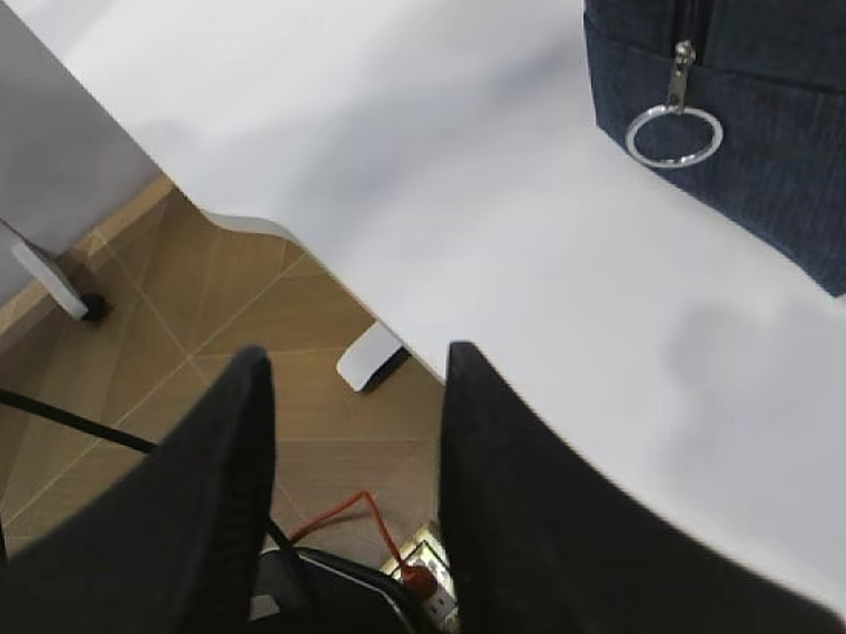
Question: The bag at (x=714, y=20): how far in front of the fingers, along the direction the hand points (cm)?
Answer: ~12.5 cm

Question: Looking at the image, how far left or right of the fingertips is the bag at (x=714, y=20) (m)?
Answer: right by 0.108 m

